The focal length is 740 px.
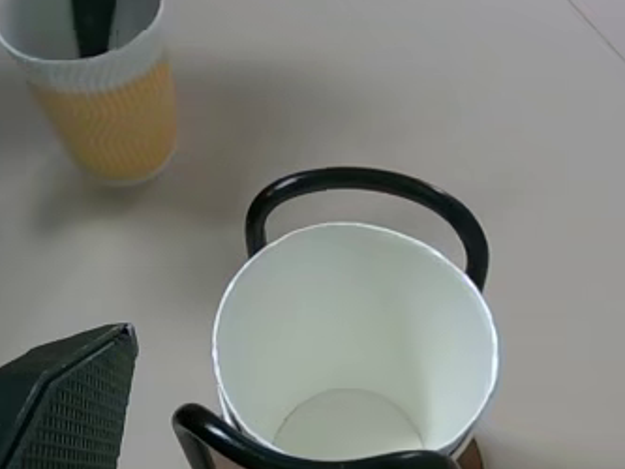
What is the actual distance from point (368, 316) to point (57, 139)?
225 millimetres

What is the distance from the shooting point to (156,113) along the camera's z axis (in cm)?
34.6

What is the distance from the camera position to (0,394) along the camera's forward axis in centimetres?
7.4

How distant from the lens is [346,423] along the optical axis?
276 millimetres

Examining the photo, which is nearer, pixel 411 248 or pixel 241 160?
pixel 411 248

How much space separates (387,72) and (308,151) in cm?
7.5

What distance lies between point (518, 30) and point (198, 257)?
237mm

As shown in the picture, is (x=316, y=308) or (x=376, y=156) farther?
(x=376, y=156)

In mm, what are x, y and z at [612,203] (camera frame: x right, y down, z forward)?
(145, -15, 356)

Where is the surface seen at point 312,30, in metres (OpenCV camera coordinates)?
(0.000, -0.118, 0.437)

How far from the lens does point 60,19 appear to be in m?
0.340

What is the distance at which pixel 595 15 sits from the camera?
44.5cm

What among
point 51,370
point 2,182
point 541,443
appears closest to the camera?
point 51,370

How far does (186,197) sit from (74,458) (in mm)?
286

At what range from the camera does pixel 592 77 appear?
412mm

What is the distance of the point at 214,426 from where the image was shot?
0.166 m

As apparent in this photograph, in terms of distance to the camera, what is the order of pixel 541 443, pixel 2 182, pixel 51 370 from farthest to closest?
pixel 2 182
pixel 541 443
pixel 51 370

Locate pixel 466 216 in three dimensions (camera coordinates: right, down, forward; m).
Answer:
(0.044, -0.005, 0.212)

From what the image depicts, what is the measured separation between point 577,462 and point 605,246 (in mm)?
110

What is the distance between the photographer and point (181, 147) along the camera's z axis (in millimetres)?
380

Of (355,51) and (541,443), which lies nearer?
(541,443)

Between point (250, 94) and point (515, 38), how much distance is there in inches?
6.22

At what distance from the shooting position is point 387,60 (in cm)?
42.1
